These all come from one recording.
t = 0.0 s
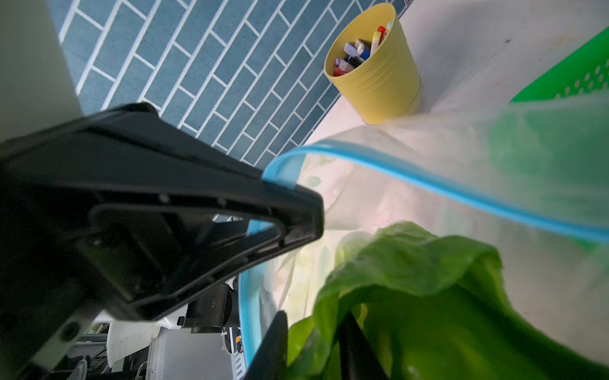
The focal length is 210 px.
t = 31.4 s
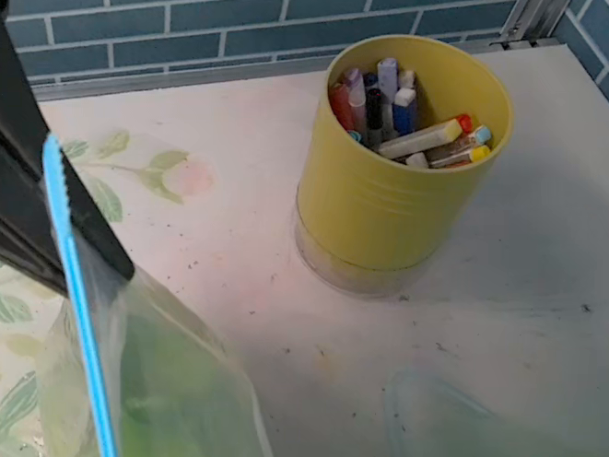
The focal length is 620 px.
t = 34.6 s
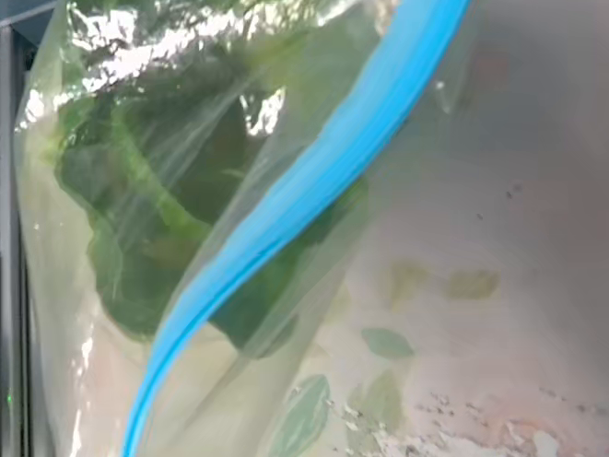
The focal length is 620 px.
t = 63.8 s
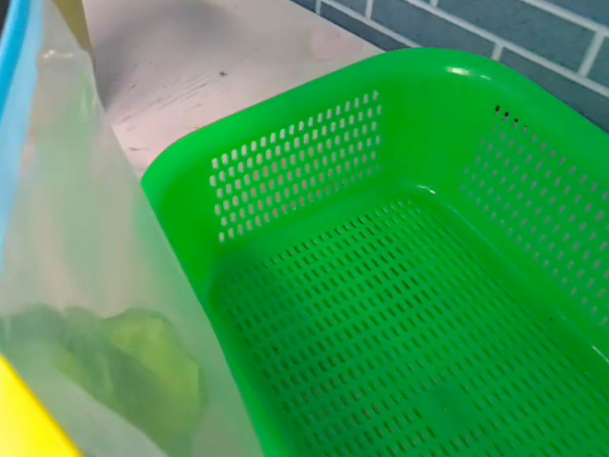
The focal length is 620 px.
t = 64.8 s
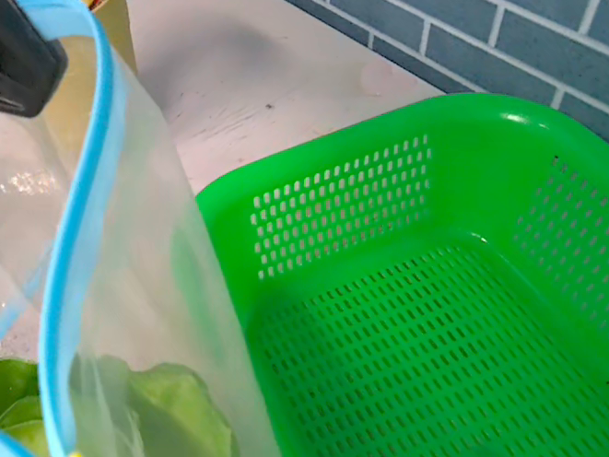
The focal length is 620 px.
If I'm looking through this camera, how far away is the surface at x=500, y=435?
Around 431 millimetres.
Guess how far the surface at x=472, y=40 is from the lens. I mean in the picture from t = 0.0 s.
Around 364 millimetres.
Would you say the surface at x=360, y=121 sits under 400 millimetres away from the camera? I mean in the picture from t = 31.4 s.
No.
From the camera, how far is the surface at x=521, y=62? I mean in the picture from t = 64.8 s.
Around 580 millimetres.
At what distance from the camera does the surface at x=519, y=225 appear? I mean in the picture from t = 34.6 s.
Around 396 millimetres.
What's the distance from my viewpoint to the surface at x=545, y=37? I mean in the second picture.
Around 777 millimetres.
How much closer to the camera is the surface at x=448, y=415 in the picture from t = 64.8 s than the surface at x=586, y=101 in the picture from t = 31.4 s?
277 millimetres.
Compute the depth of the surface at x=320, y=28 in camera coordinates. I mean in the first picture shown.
Around 511 millimetres.
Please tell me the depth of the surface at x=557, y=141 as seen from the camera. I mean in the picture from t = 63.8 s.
Around 439 millimetres.
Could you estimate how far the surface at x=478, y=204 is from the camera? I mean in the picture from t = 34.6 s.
Around 403 millimetres.
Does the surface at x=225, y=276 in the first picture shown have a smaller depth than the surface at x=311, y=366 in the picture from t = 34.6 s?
Yes.
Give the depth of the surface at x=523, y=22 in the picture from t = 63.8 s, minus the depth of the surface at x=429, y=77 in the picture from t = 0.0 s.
158 millimetres.
